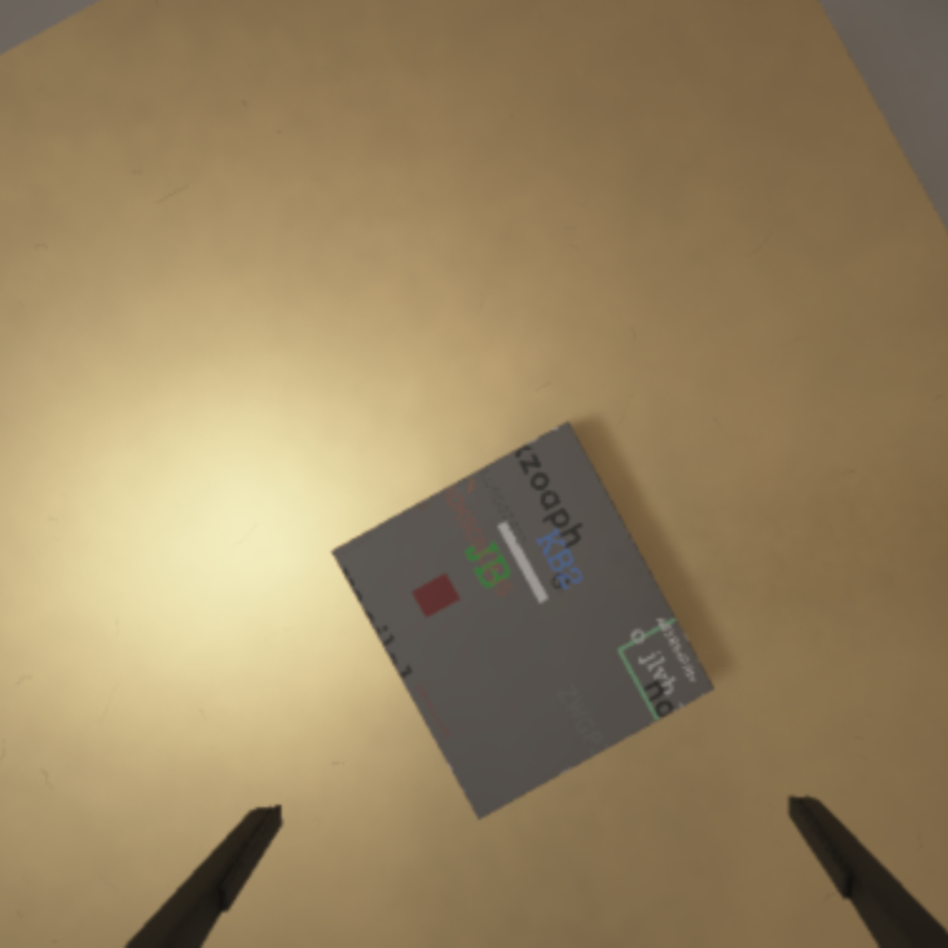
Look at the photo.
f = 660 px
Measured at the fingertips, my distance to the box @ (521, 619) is 18.7 cm.
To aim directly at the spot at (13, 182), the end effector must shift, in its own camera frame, up.
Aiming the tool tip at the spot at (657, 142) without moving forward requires 6.7 cm right and 23.7 cm up.
